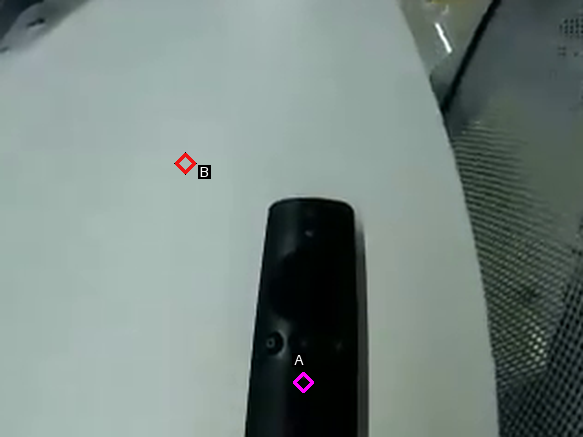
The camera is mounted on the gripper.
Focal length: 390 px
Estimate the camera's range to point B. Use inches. 8.3
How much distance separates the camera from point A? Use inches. 4.6
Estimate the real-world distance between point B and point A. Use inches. 5.6
